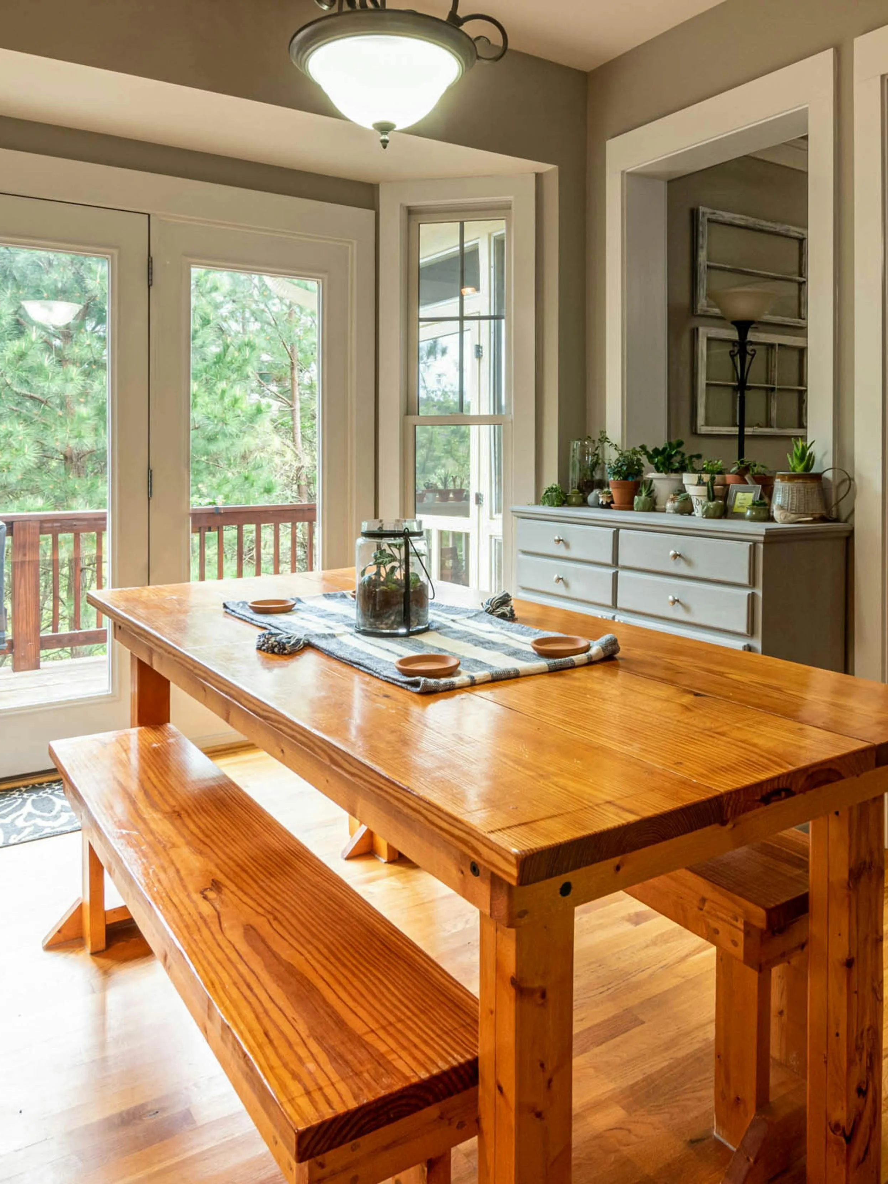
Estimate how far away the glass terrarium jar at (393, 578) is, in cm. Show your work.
Edge pixels: (397, 524), (396, 636)
True size: about 21.1 cm
Size in pixels = sqrt((397 - 396)^2 + (636 - 524)^2) = 112 px
Focal length: about 970 px
Distance = focal length * true size / size in pixels = 970 * 21.1 / 112 = 182.7 cm
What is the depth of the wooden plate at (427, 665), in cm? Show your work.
Edge pixels: (395, 664), (459, 664)
True size: about 10.1 cm
Size in pixels = 459 - 395 = 64 px
Distance = focal length * true size / size in pixels = 970 * 10.1 / 64 = 153.1 cm
